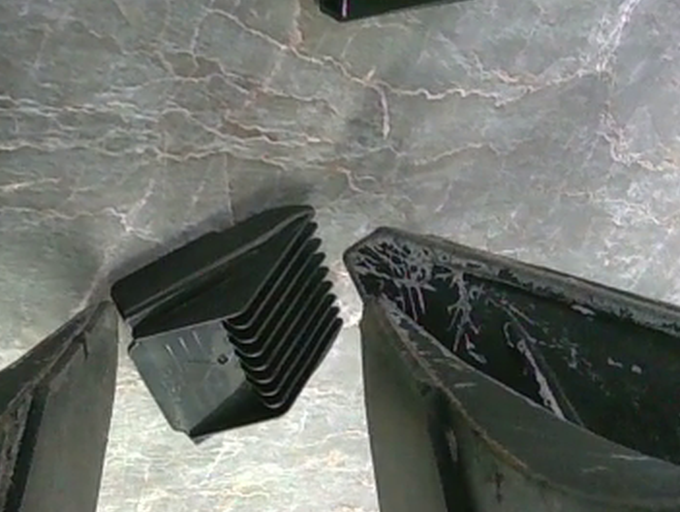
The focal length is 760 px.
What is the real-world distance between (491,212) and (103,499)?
0.399ft

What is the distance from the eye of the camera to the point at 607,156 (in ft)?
0.701

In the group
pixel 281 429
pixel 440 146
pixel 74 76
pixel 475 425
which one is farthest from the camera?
pixel 281 429

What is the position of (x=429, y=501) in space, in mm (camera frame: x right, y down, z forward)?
(11, 31, 98)

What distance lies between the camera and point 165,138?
13.6 cm

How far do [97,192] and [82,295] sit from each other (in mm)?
23

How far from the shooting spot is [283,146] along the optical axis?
0.151 m

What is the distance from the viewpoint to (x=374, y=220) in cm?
17.8

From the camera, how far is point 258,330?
0.152 m

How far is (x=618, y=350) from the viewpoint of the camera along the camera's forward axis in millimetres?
140

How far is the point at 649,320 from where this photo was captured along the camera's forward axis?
0.448 feet

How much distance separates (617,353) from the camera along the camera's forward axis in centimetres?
14.0

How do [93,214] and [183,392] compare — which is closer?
[93,214]

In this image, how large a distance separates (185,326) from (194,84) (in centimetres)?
4.6

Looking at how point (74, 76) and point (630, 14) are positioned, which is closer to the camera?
point (74, 76)

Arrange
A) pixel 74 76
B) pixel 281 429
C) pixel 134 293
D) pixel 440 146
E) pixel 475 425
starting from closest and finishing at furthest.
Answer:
1. pixel 475 425
2. pixel 74 76
3. pixel 134 293
4. pixel 440 146
5. pixel 281 429

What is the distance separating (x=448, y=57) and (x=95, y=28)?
0.250 ft

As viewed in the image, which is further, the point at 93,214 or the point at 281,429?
the point at 281,429

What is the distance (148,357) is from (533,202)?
0.364ft

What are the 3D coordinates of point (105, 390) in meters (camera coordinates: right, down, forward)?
(-0.043, 0.025, 0.136)

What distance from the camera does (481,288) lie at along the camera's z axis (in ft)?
0.499

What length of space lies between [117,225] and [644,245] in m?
0.178

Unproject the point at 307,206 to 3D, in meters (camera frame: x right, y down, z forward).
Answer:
(-0.007, -0.011, 0.162)
